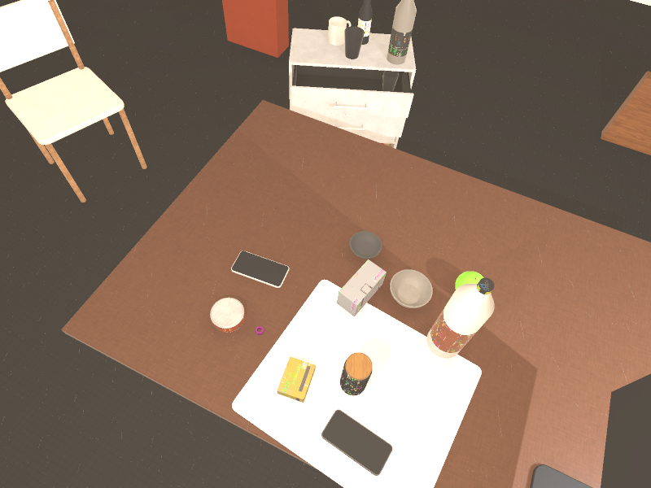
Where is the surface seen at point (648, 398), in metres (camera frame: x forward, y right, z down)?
(0.838, 0.610, 0.291)

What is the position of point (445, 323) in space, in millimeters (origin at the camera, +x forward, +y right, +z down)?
(1004, 271, 179)

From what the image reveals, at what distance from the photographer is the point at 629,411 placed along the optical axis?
0.88 m

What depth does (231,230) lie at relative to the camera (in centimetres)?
129.9

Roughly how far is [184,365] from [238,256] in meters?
0.32

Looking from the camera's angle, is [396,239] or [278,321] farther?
[396,239]

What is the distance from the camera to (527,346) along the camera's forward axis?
1149mm

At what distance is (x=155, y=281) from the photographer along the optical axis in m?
1.19

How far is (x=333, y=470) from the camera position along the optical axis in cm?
96.4

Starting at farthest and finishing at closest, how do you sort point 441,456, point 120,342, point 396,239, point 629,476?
point 396,239
point 120,342
point 441,456
point 629,476

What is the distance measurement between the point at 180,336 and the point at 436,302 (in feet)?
2.22

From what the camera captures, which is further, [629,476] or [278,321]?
[278,321]

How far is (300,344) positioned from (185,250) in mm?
429

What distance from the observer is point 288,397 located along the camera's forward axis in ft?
3.42

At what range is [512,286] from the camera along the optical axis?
4.086 ft

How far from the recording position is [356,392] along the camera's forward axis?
3.364 ft

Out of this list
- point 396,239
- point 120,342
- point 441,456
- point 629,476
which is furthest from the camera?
point 396,239

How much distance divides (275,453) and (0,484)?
1048 millimetres

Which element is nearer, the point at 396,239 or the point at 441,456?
the point at 441,456

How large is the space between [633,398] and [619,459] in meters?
0.12

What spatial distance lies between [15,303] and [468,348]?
2.08 metres

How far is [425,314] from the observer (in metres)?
1.18

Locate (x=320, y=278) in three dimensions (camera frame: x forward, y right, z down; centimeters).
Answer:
(122.7, -1.5, 9.5)
